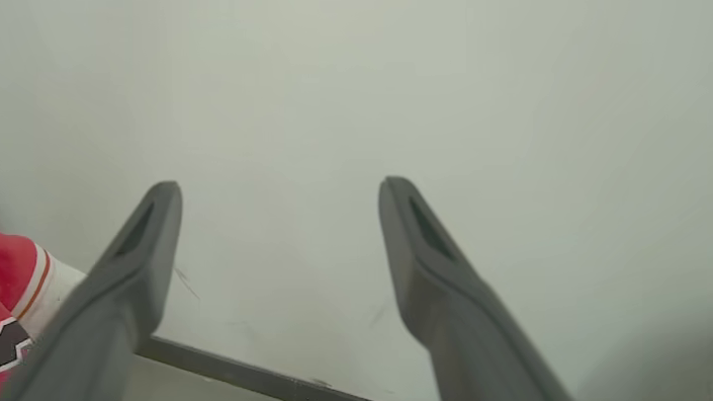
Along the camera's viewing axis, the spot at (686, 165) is 0.430 metres out.
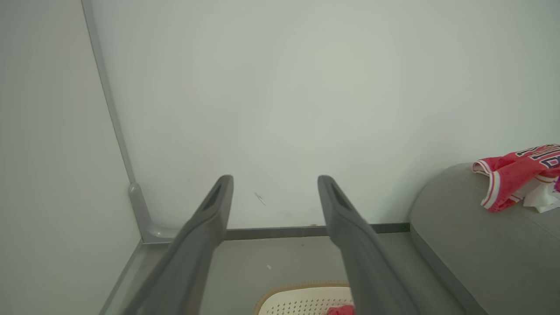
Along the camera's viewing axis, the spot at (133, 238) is 0.546 metres out.
